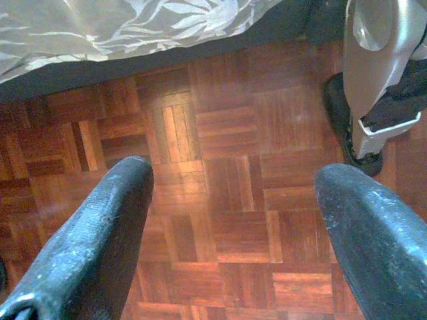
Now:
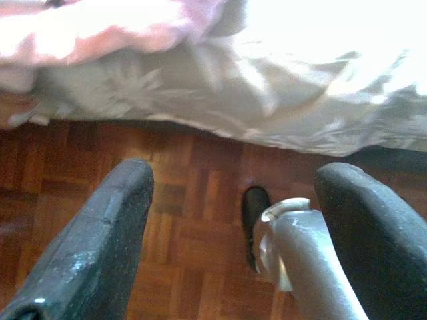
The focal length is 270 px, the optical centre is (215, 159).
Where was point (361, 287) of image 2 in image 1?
on the gripper
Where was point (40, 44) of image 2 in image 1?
out of view
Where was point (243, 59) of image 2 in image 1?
out of view
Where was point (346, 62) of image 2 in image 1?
out of view
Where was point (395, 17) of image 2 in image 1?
out of view
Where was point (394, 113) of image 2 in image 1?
out of view
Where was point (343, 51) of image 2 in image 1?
out of view
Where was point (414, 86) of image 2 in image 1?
out of view
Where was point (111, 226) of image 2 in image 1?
on the gripper
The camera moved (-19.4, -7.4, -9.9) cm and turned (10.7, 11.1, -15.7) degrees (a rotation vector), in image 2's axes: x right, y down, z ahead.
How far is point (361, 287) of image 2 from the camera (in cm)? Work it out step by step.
Same point in image 1: it moves with the camera, so can't triangulate
Depth by eye ≈ 7.5 cm
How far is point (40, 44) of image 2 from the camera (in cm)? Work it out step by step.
Same point in image 1: out of view, so can't triangulate
Depth by eye ≈ 24.9 cm
